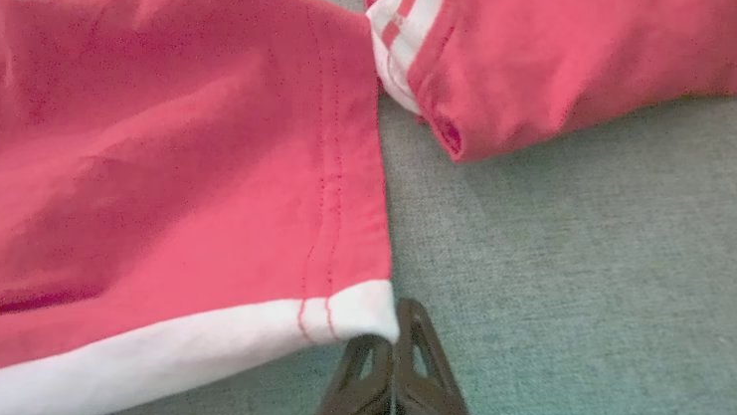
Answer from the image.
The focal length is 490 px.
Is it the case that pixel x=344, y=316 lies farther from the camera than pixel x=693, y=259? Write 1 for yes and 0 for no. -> 0
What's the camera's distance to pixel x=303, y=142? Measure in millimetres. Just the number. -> 153
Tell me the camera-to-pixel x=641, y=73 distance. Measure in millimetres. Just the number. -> 139
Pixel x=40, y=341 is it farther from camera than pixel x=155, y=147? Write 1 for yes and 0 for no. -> 0
